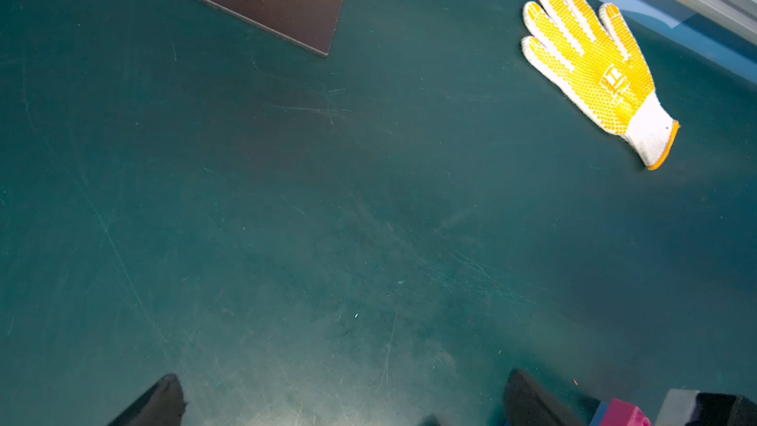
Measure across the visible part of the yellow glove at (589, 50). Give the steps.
True size ~ 20.4 cm
Edges: (540, 4), (676, 131)
Size in the image = sqrt((676 - 540)**2 + (131 - 4)**2) = 186 px
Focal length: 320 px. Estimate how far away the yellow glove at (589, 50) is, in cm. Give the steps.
Depth = focal length * true size / size in the image = 320 * 20.4 / 186 = 35.1 cm
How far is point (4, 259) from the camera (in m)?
0.193
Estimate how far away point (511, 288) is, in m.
0.289
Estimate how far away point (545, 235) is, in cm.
30.9
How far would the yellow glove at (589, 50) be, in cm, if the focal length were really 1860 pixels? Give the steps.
Depth = focal length * true size / size in the image = 1860 * 20.4 / 186 = 204.0 cm
